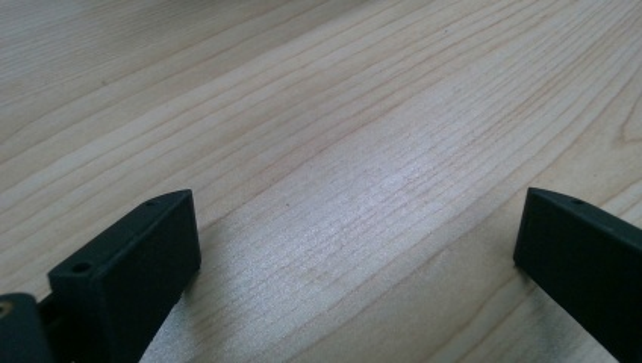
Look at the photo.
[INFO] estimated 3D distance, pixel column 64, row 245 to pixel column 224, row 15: 5.4 inches.
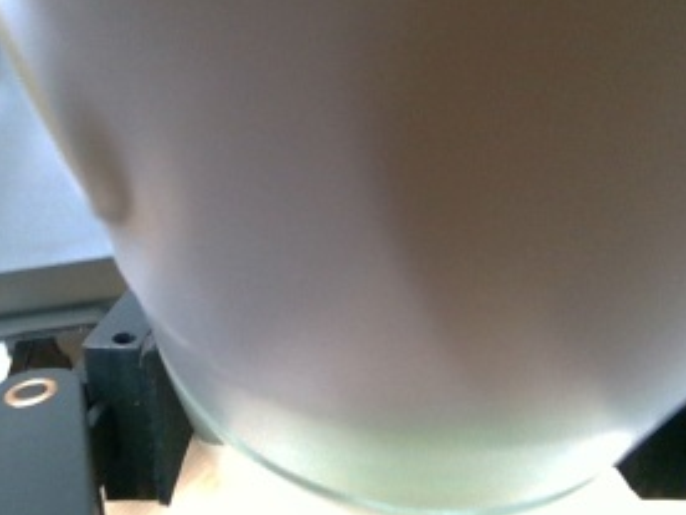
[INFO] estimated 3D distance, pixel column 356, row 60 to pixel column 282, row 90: 0.2 inches.
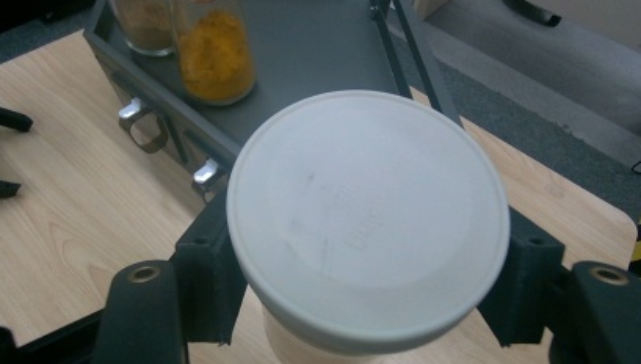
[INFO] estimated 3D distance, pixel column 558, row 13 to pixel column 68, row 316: 62.4 inches.
